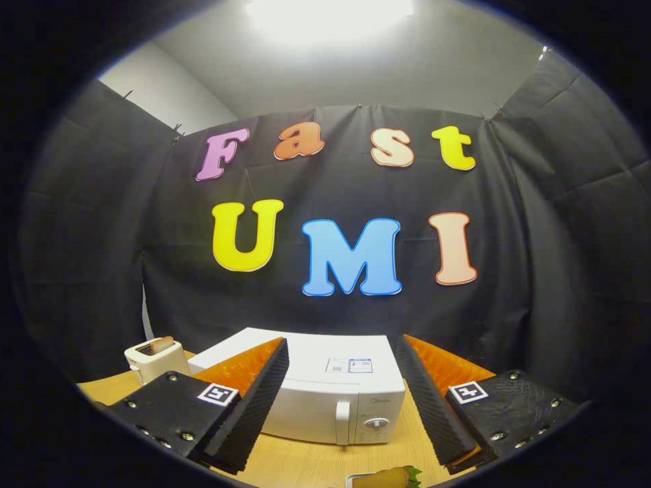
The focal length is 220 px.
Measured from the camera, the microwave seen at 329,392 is 26.9 cm away.
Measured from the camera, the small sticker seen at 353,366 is 35.7 cm away.
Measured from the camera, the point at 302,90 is 190.8 cm away.
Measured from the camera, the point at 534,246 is 55.2 cm away.
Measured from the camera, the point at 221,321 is 76.9 cm away.
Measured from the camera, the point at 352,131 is 85.5 cm away.
